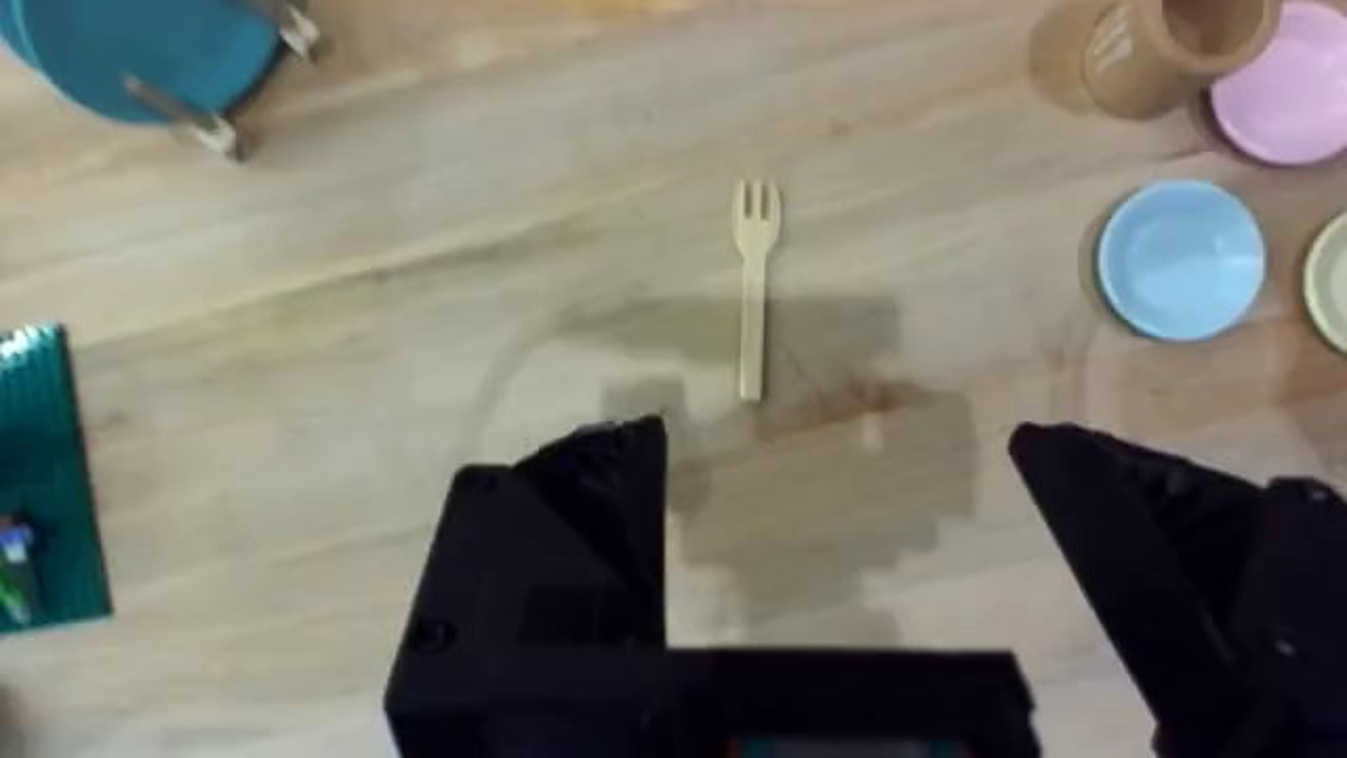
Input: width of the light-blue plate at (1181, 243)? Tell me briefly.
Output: About 8.1 centimetres.
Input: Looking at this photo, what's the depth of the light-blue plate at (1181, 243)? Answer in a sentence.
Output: Its depth is about 38.6 centimetres.
